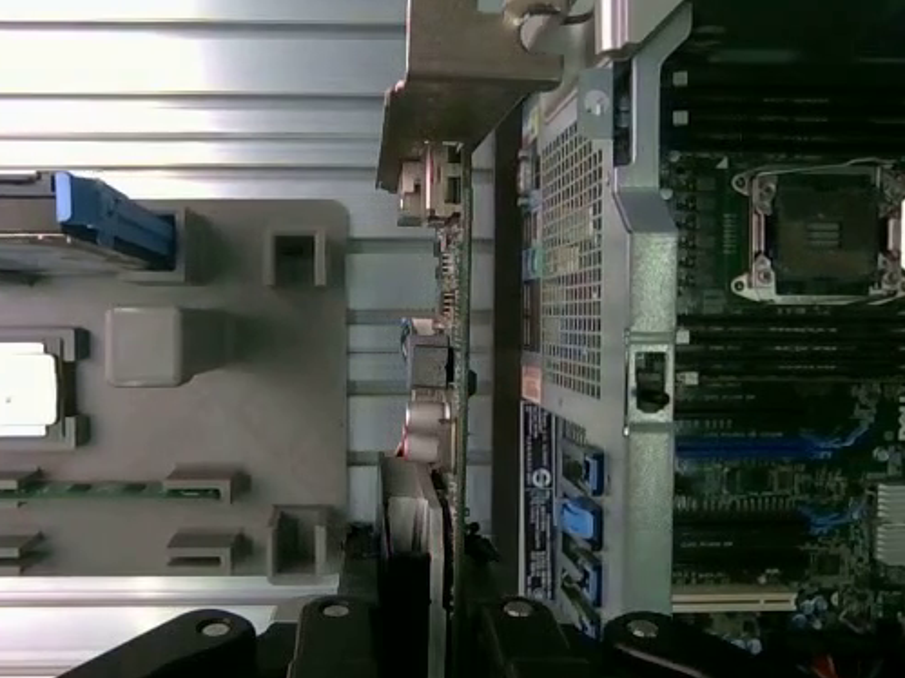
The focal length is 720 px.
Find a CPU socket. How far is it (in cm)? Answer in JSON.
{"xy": [824, 222], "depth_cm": 38.4}
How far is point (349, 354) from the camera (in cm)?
40.3
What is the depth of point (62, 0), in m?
0.39
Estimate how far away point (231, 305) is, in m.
0.39
